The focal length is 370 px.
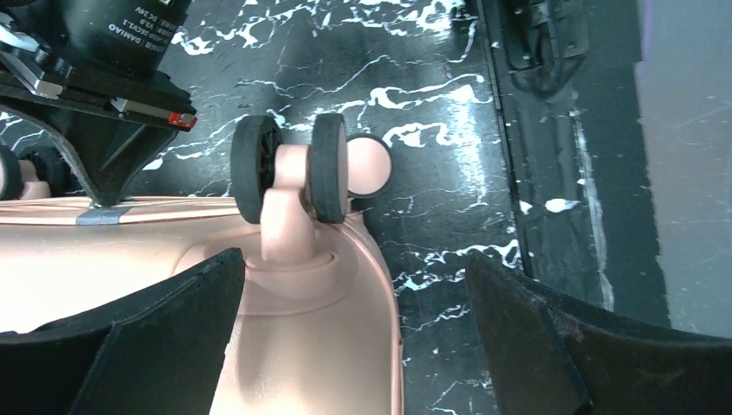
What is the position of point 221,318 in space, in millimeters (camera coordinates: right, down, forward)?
(-46, 36, 125)

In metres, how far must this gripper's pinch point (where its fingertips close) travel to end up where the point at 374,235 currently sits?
0.22

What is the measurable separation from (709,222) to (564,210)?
0.427ft

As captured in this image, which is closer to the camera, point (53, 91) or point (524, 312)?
point (524, 312)

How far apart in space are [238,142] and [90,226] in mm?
141

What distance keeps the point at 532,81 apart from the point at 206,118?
12.24 inches

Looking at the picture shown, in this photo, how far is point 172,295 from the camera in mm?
95

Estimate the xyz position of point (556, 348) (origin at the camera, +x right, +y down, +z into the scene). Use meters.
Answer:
(0.043, 0.030, 0.081)

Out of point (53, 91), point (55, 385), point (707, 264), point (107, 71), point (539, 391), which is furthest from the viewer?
point (707, 264)

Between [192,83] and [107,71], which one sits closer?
[107,71]

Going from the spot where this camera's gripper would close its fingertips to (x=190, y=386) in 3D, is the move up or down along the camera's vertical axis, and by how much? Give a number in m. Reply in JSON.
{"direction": "down", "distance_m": 0.031}

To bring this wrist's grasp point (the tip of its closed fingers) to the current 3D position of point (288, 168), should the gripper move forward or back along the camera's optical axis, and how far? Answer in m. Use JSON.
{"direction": "forward", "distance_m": 0.023}

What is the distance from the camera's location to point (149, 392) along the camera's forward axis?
0.08m

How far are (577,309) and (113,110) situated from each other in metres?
0.22

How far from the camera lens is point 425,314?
1.220ft

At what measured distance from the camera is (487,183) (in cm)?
35.3

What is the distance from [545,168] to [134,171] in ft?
1.11

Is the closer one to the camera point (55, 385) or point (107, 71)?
point (55, 385)

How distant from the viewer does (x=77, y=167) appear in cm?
21.7

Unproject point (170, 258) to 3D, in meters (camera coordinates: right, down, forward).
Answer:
(-0.088, 0.022, 0.173)

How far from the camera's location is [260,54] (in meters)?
0.35

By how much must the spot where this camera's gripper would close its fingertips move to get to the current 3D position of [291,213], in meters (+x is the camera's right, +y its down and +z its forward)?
(-0.027, -0.016, 0.013)

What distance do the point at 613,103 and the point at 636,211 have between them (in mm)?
102

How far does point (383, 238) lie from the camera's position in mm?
367

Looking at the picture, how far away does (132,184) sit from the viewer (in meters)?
0.38

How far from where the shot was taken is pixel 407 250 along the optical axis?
0.37 meters

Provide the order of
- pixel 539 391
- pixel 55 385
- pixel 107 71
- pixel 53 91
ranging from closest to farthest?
pixel 55 385 → pixel 539 391 → pixel 53 91 → pixel 107 71
